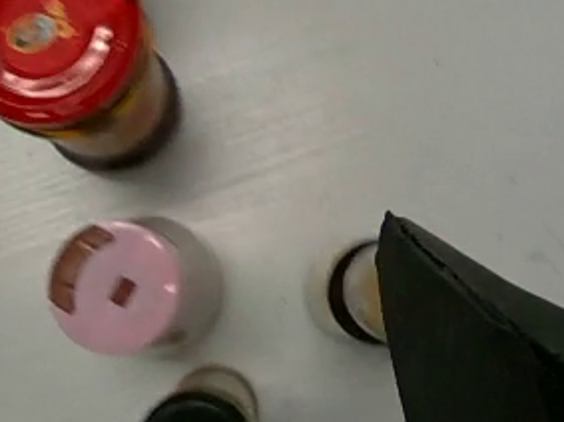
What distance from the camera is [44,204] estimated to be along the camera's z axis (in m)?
0.38

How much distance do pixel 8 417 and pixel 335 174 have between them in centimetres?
19.4

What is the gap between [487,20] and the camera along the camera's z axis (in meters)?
0.39

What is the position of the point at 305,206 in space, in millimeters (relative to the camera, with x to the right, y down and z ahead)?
(11, -3, 379)

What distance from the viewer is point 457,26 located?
0.39 meters

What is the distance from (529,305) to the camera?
10.4cm

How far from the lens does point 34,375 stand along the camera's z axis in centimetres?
36.9

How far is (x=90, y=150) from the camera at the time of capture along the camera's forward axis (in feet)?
1.04

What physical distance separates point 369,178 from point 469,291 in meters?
0.27

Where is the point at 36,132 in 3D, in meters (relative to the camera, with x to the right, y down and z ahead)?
(-0.085, -0.027, 0.262)

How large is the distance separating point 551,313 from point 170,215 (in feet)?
0.95

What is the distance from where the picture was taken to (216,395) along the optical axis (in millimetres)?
278

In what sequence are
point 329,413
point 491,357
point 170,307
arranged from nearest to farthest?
point 491,357, point 170,307, point 329,413

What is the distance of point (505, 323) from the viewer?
0.318ft

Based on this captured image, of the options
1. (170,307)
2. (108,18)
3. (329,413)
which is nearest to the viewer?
(108,18)

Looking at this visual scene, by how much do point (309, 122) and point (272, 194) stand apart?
4.0 cm

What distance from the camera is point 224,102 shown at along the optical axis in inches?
15.04

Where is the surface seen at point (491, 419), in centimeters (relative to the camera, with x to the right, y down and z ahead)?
(2.5, 2.5, 9.8)

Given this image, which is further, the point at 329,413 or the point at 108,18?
the point at 329,413

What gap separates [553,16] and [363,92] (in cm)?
10.0

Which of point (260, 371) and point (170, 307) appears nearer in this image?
point (170, 307)
